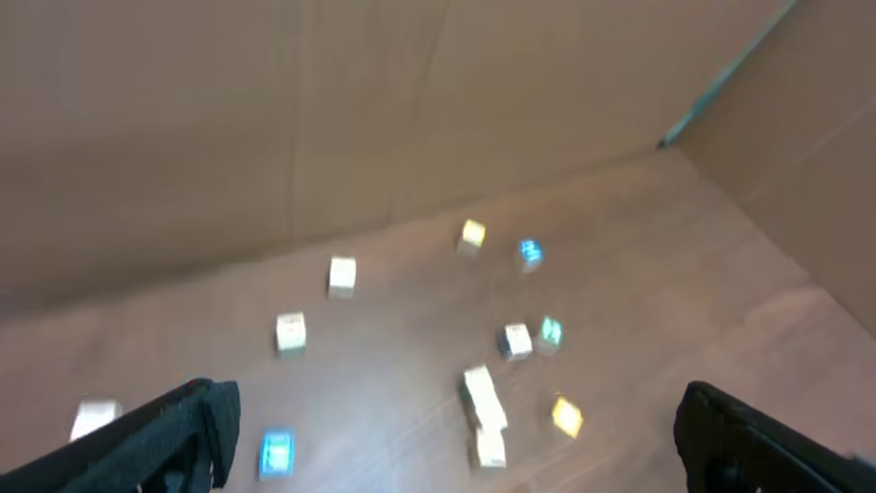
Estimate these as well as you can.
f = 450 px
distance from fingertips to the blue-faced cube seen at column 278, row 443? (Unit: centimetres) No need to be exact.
Roughly 41 centimetres.
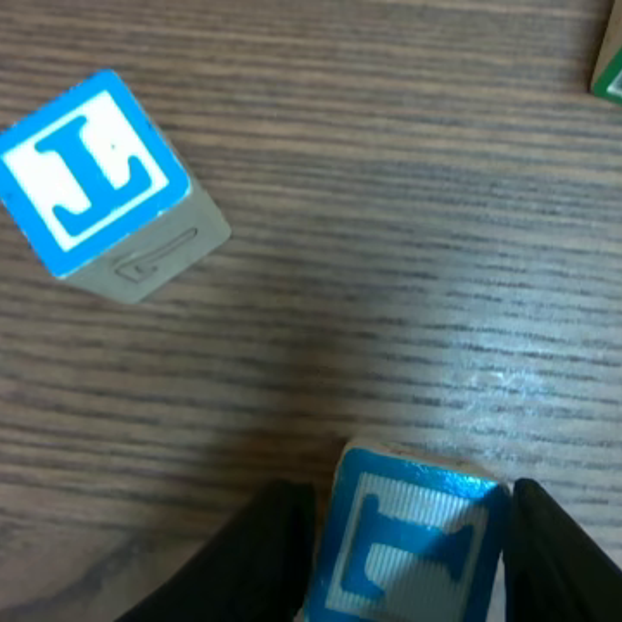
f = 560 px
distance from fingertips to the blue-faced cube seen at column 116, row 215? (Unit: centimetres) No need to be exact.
Roughly 7 centimetres.
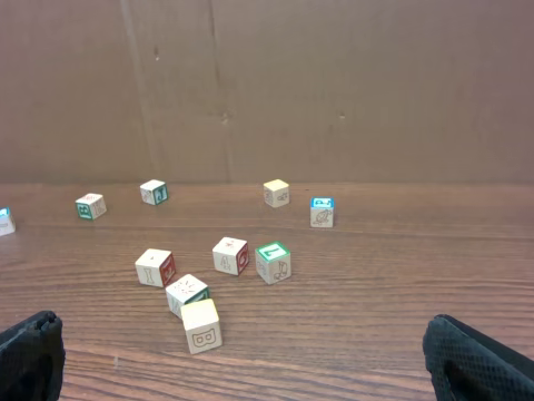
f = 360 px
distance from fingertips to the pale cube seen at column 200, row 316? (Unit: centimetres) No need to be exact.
Roughly 23 centimetres.
